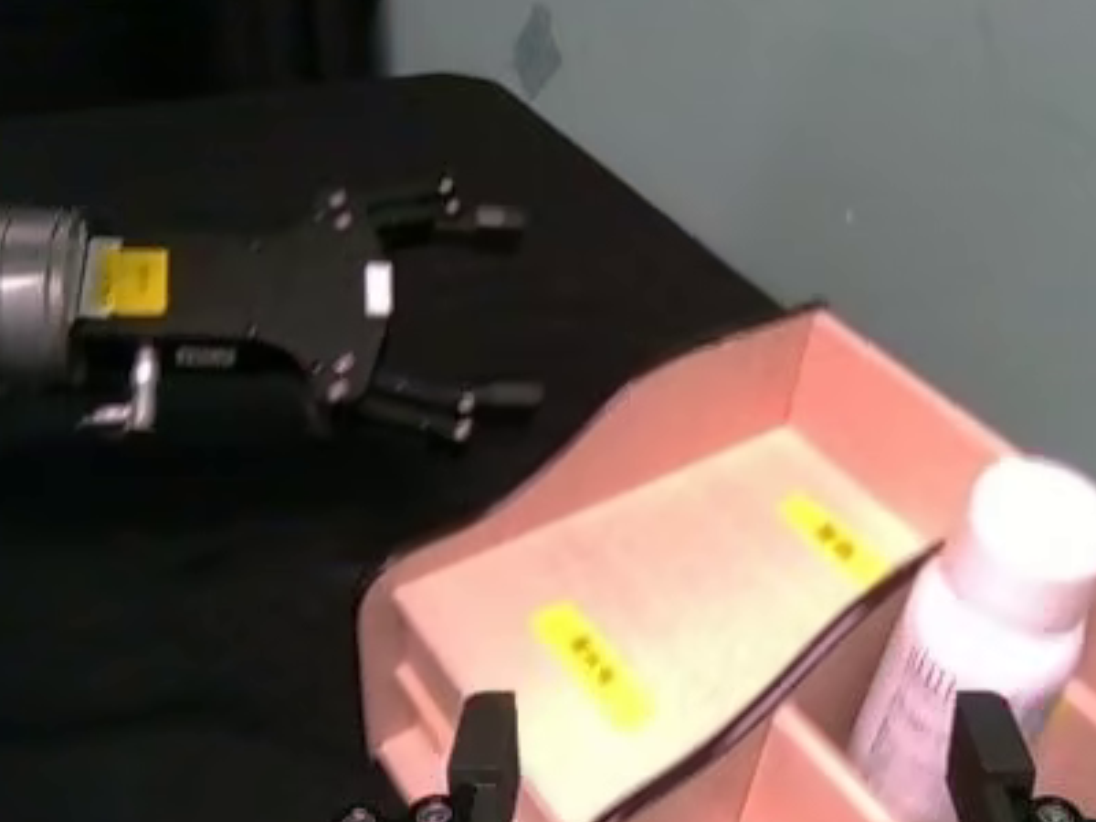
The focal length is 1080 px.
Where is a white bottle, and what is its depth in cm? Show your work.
Pixel: (995, 615)
Edge pixels: (905, 608), (1058, 694)
Apparent span = √((1058 - 905)² + (694 - 608)²) = 176 px
True span ≈ 4.0 cm
Distance from the camera = focal length · true span / apparent span = 1080 · 4.0 / 176 = 24.5 cm
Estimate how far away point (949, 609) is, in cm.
25.6
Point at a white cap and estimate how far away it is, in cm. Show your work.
Pixel: (1031, 557)
Edge pixels: (1000, 617), (1071, 469)
Apparent span = √((1071 - 1000)² + (617 - 469)²) = 164 px
True span ≈ 3.9 cm
Distance from the camera = focal length · true span / apparent span = 1080 · 3.9 / 164 = 25.7 cm
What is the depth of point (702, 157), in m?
0.70
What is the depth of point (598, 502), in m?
0.38
